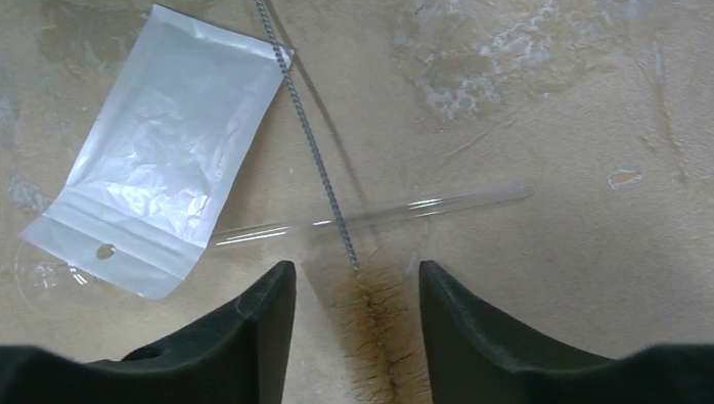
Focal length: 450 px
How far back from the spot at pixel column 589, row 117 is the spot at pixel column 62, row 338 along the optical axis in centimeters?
Approx. 4.4 cm.
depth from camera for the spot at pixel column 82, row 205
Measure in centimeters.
Approx. 15.5 cm.
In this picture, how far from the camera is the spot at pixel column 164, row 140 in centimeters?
Approx. 15.8 cm.
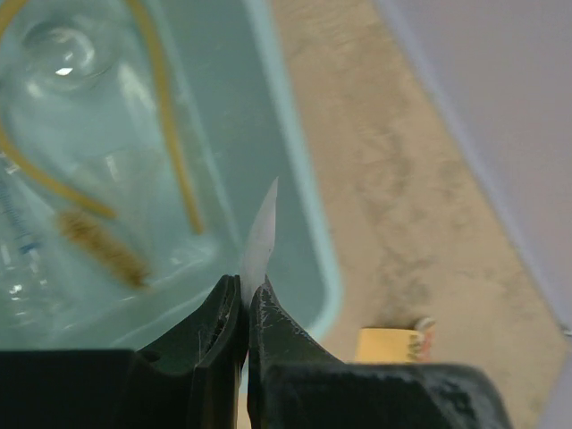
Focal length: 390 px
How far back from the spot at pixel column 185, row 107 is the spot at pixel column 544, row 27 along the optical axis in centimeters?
Approx. 6.2 cm.
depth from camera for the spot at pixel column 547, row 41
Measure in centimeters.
Approx. 37.8 cm.
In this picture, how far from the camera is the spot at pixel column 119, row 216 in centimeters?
Approx. 29.6 cm.
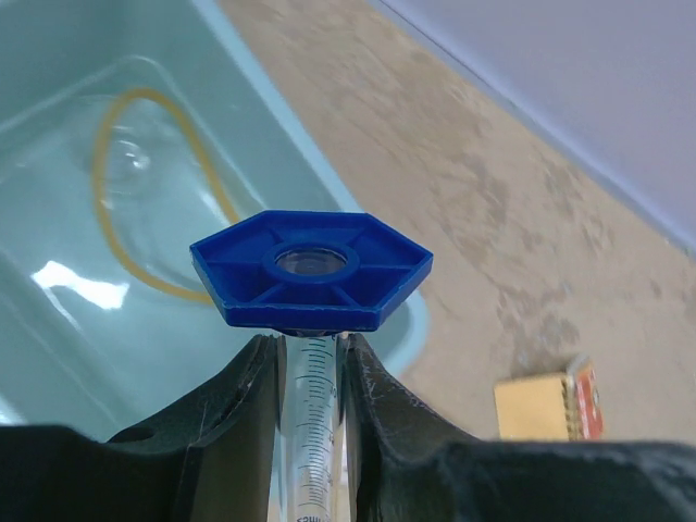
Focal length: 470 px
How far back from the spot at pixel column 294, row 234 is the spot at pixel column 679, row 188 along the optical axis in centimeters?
Approx. 43.3 cm.
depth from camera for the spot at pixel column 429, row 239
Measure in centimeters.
Approx. 47.4 cm.
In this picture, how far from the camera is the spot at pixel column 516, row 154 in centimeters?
Approx. 52.7 cm.
